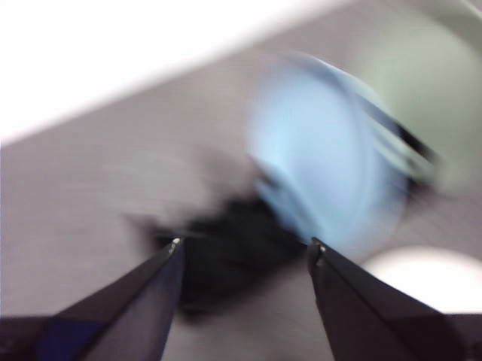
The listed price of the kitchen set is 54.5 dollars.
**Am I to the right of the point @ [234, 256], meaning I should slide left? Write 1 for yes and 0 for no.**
1

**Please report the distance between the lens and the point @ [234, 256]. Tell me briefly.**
I'd estimate 436 millimeters.

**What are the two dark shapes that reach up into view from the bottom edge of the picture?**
They are the fingers of the gripper.

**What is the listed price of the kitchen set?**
54.5 dollars

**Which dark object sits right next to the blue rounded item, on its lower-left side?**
A blurry, irregularly shaped black object is next to the blue item.

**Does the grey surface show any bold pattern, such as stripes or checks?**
No, the grey surface looks plain, with no bold pattern visible.

